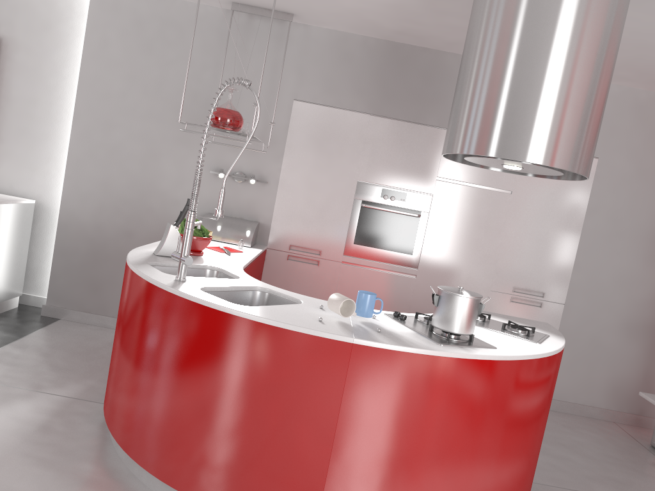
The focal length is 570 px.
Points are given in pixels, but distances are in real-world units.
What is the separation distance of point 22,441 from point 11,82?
10.4ft

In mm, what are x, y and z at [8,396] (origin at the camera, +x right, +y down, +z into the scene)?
(-1701, 807, 3026)

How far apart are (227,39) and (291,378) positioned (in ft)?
9.51

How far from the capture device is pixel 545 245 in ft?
14.6

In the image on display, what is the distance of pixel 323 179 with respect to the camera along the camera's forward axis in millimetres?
4412

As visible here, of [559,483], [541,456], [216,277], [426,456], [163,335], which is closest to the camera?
[426,456]

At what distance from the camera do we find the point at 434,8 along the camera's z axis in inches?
136

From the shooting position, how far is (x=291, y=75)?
434 cm

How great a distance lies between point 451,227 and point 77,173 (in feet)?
9.66

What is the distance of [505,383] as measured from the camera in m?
2.30

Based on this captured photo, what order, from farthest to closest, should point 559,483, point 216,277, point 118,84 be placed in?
point 118,84
point 559,483
point 216,277

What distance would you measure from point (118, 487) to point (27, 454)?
47 centimetres

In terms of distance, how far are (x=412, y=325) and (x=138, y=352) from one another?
3.94 feet

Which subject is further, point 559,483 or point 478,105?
point 559,483

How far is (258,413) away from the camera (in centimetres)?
215

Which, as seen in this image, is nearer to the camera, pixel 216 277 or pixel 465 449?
pixel 465 449

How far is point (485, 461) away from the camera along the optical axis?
91.3 inches

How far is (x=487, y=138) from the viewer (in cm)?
232

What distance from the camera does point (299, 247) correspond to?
4.47m

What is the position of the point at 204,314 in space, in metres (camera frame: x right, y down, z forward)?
(-0.48, 0.27, 2.23)

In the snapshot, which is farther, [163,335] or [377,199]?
[377,199]

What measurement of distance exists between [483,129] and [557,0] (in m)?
0.55

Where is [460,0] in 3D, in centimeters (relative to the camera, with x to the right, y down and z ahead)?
(76, -140, 325)
